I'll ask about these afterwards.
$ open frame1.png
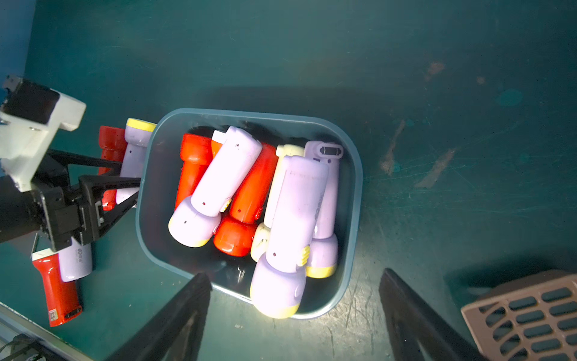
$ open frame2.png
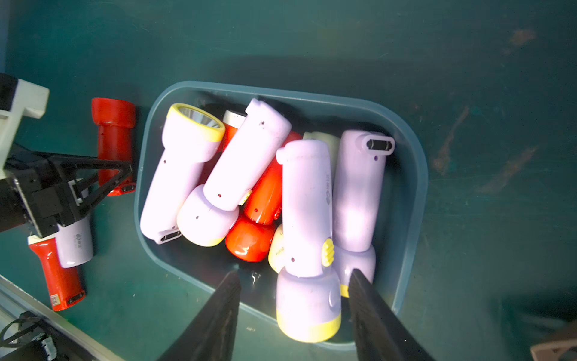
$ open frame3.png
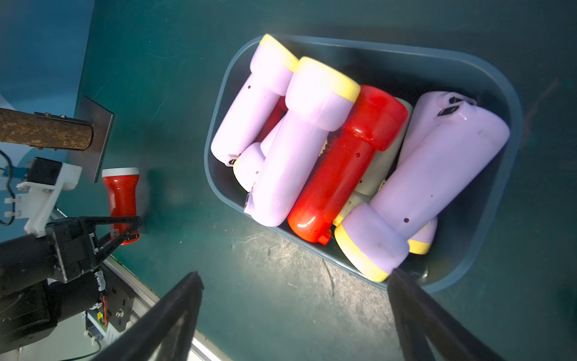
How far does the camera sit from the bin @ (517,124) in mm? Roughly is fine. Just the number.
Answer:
124
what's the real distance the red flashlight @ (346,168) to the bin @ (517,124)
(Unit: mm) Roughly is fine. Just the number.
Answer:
104
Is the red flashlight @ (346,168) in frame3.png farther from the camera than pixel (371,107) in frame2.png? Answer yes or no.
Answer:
Yes
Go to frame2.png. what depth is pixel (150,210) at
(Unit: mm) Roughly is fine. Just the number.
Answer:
185
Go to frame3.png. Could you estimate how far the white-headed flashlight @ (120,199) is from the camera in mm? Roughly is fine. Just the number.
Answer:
326
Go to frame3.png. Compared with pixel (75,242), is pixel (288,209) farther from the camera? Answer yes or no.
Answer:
No
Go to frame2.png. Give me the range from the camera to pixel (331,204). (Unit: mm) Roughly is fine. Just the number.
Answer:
145
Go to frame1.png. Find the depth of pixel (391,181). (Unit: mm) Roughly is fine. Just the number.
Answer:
219
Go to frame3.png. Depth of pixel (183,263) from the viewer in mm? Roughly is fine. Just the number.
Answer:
317
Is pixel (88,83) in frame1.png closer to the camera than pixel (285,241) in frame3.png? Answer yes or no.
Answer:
No
